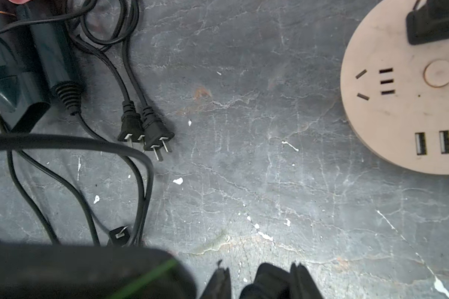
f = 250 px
Prompt: For someone standing across from the camera and looking straight back at it, is the round beige socket hub to the left or right of the black plug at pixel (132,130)?
(a) right
(b) left
Response: b

Prompt: If your gaze crosses the photo side to side and lands on the black plug earlier than the round beige socket hub, which edge is it heading toward, right or left?
(a) left
(b) right
Response: b

